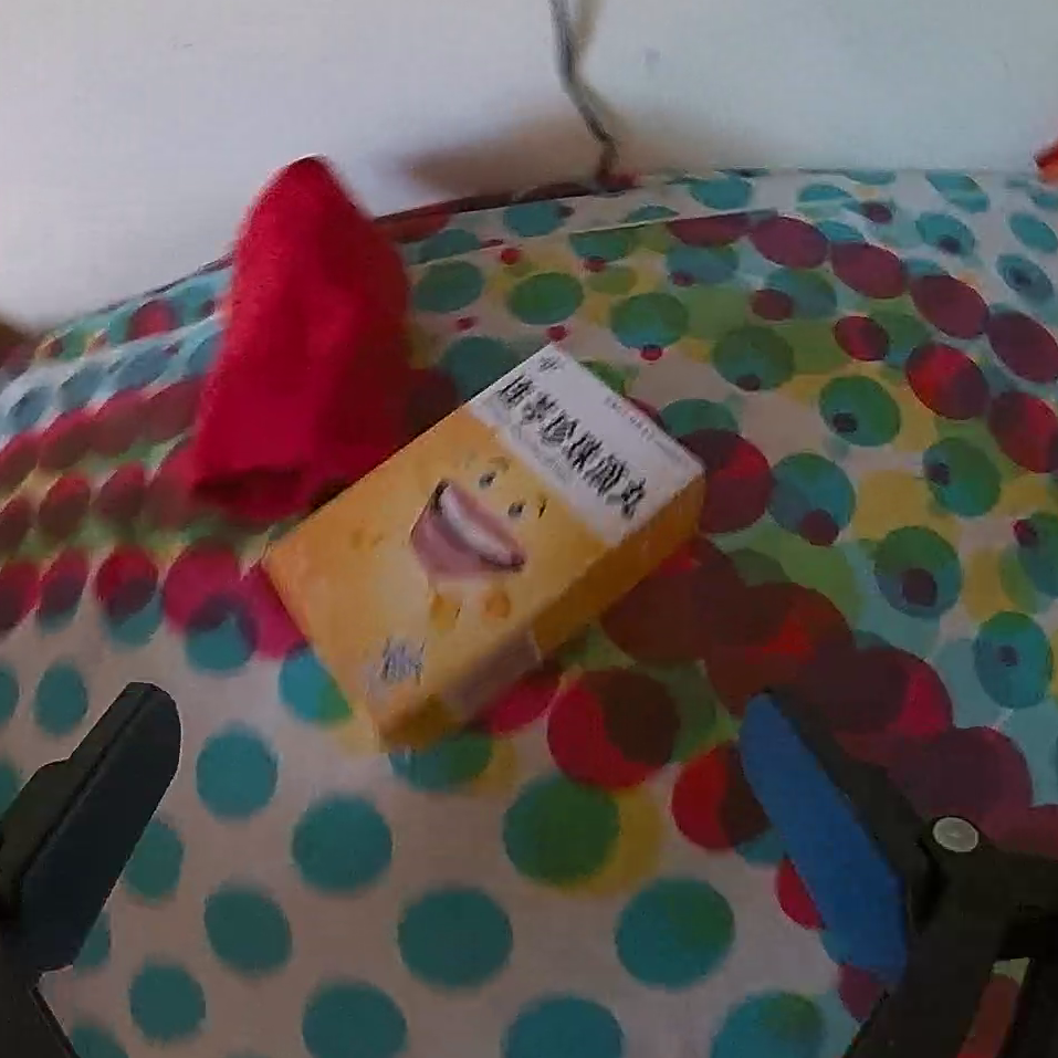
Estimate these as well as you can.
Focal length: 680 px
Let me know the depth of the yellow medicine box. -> 13.6 centimeters
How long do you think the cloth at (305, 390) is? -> 9.1 centimeters
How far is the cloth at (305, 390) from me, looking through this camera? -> 16.2 centimeters
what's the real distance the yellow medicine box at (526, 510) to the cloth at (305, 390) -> 6.4 centimeters
